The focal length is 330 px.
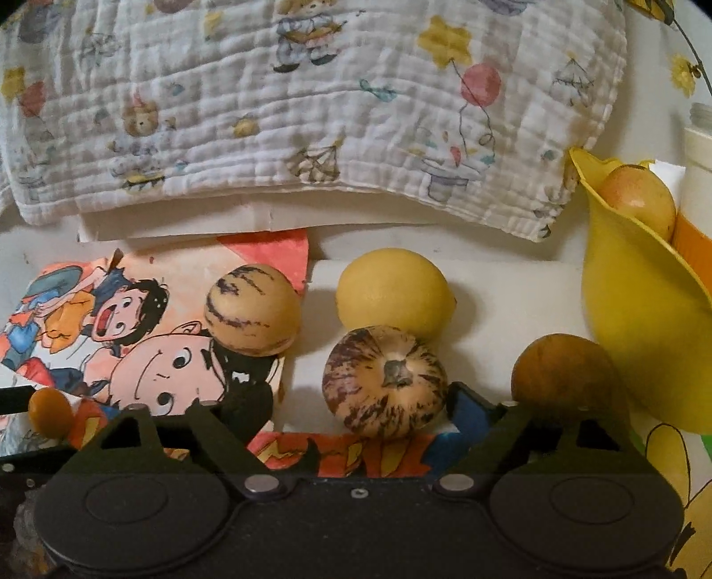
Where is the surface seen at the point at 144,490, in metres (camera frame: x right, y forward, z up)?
(-0.039, 0.045, -0.033)

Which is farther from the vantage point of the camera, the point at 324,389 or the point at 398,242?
the point at 398,242

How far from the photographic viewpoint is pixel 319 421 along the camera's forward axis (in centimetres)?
15.7

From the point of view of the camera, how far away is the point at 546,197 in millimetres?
188

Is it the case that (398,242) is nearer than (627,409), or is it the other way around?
(627,409)

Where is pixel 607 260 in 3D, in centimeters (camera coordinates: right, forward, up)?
(12.4, 13.3, 2.3)

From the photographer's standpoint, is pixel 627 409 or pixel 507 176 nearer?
pixel 627 409

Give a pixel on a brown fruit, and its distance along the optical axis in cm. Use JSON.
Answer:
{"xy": [563, 374], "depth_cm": 11.6}

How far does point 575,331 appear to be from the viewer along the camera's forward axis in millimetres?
188

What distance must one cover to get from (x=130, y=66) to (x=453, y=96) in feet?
0.674

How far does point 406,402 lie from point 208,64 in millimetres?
212

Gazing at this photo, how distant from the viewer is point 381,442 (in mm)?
144

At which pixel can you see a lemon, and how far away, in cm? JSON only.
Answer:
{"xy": [394, 294], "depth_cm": 15.8}

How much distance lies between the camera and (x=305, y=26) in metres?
0.132

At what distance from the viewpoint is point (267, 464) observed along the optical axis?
0.137 m

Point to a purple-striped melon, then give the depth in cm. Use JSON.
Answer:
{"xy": [385, 381], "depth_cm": 12.6}

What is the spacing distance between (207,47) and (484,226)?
0.224 m

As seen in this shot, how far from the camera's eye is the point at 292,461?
13.8 cm

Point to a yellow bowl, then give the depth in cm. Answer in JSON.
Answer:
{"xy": [632, 321], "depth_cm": 11.9}

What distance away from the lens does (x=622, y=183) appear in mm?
133

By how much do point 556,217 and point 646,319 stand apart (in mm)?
118
